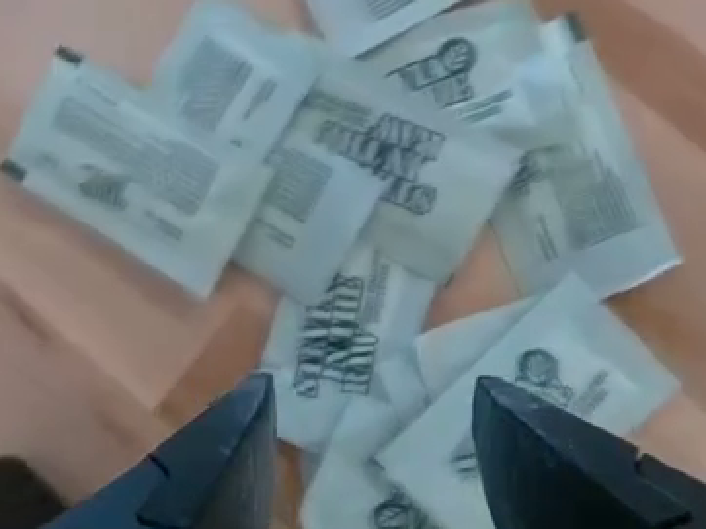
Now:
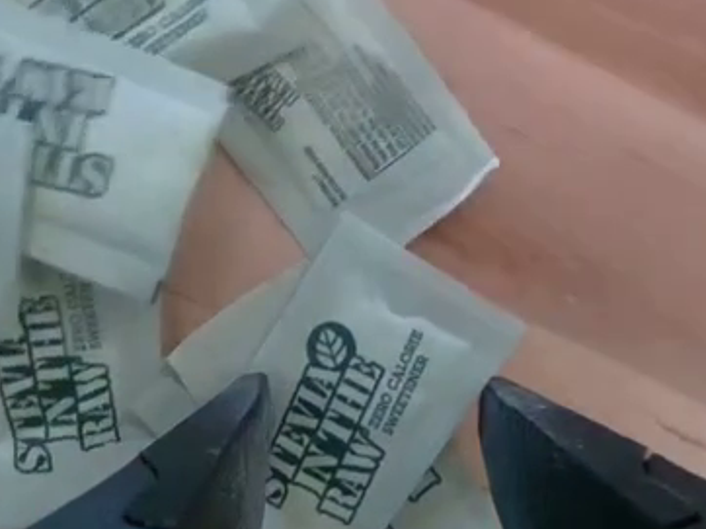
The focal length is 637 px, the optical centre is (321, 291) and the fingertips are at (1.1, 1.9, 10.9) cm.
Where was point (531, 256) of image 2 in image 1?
[684, 334]
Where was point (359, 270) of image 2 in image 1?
[570, 314]
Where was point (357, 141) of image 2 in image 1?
[579, 219]
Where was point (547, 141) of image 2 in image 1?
out of view
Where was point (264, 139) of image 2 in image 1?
[511, 201]
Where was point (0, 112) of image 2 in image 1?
[363, 147]
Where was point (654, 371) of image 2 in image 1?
out of view
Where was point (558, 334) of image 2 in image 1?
[689, 396]
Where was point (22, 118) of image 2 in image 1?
[378, 153]
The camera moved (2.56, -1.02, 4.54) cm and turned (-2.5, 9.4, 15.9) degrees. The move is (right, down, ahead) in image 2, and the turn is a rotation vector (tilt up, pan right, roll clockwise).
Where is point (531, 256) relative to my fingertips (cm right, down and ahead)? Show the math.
In image 1: (684, 334)
Lens distortion: too large to triangulate
Depth by eye ≈ 11.4 cm
Right of the camera = (x − centre x) × depth / focal length = (531 − 321) × 11.4 / 637 = 3.8 cm
Down from the camera = (y − centre y) × depth / focal length = (256 − 291) × 11.4 / 637 = -0.6 cm
Offset = (right, down, depth) − fingertips = (3.8, -0.6, 11.4) − (1.1, 1.9, 10.9) = (2.7, -2.5, 0.5) cm
Would the fingertips close on that exact spot? no
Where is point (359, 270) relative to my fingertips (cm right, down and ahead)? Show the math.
In image 1: (570, 314)
Lens distortion: small
With the camera's turn undone = (570, 314) rotated by (2.5, -9.4, -15.9) degrees = (451, 234)
Disparity in x = 451 − 359 = 92 px
Pixels from centre = 451 − 321 = 130 px
Depth = (focal length × move right − pixels from centre × move ahead) / disparity = (637 × 2.56 − 130 × 4.54) / 92 = (1630.72 − 590.2) / 92 = 1040.52 / 92 = 11.3 cm
Right of the camera = (x − centre x) × depth / focal length = (359 − 321) × 11.3 / 637 = 0.7 cm
Down from the camera = (y − centre y) × depth / focal length = (270 − 291) × 11.3 / 637 = -0.4 cm
Offset = (right, down, depth) − fingertips = (0.7, -0.4, 11.3) − (1.1, 1.9, 10.9) = (-0.4, -2.3, 0.4) cm
Would the fingertips close on that exact spot? no
